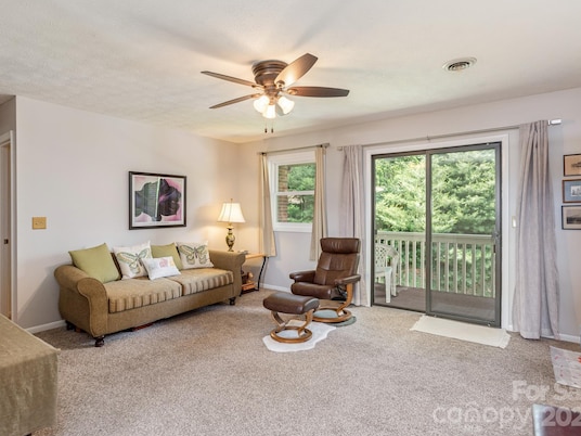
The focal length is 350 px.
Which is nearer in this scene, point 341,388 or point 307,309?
point 341,388

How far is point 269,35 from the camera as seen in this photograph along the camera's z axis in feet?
7.37

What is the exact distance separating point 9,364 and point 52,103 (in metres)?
2.97

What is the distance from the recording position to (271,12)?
2002 millimetres

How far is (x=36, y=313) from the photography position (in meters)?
3.62

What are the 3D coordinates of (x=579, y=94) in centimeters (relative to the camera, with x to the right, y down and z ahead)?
(269, -115, 340)

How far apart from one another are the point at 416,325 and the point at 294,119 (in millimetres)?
2821

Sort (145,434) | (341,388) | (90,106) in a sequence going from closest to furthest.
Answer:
(145,434) < (341,388) < (90,106)

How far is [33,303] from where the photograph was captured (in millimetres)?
3594

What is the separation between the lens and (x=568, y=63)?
2.81m

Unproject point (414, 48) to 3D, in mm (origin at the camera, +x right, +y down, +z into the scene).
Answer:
(871, -1195, 2508)

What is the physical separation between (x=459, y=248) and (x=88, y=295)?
394 centimetres

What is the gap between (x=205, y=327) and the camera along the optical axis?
382cm

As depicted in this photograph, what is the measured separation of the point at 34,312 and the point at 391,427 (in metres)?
3.60

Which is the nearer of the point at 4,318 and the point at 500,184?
the point at 4,318

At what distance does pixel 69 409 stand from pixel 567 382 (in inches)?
136

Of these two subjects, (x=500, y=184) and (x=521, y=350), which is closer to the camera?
(x=521, y=350)

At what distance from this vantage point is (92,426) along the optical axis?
206cm

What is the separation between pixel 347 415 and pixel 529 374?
1.59 meters

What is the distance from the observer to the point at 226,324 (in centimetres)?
389

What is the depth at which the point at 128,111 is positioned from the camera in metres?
3.97

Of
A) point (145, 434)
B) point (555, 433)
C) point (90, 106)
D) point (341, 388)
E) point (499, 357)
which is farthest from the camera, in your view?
point (90, 106)

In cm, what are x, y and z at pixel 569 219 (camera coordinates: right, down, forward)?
(264, 1, 345)
